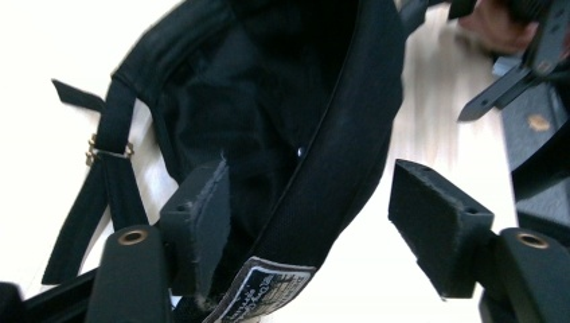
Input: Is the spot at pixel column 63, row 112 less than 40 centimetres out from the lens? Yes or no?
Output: yes
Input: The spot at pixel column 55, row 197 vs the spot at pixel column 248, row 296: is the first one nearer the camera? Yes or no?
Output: no
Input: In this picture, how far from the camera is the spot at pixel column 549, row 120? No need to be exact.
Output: That's 121 centimetres.
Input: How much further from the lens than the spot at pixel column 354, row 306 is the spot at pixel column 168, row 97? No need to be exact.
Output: The spot at pixel column 168, row 97 is farther by 4 centimetres.
